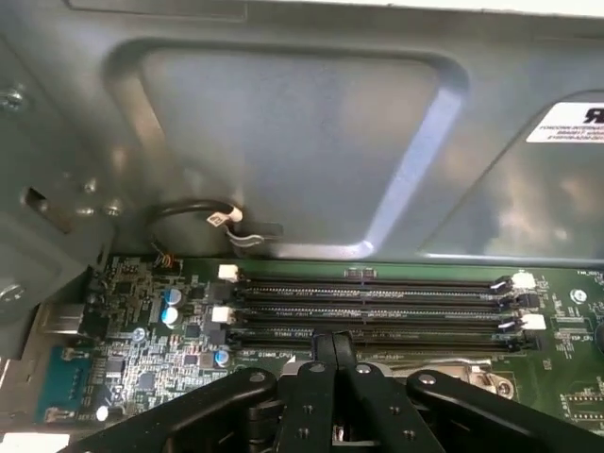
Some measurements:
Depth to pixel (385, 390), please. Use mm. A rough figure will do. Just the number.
101
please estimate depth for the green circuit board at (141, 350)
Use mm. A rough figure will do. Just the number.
177
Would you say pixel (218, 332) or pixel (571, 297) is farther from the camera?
pixel (571, 297)
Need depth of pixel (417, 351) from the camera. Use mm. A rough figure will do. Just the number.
183
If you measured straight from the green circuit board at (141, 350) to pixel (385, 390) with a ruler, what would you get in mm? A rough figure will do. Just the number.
126
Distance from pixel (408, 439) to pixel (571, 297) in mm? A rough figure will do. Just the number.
172
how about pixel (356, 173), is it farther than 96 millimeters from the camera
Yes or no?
Yes
